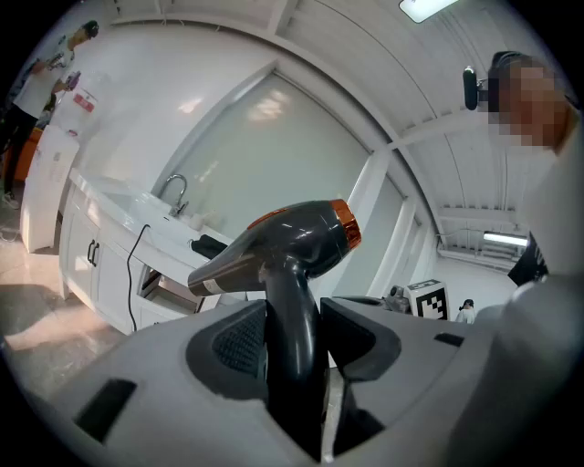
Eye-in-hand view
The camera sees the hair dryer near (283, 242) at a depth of 104 millimetres.
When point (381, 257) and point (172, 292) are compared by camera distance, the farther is point (381, 257).
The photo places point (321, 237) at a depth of 102 millimetres.
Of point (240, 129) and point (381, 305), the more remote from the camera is point (240, 129).
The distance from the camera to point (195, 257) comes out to 465 millimetres.
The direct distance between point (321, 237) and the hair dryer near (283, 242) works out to 29 millimetres.
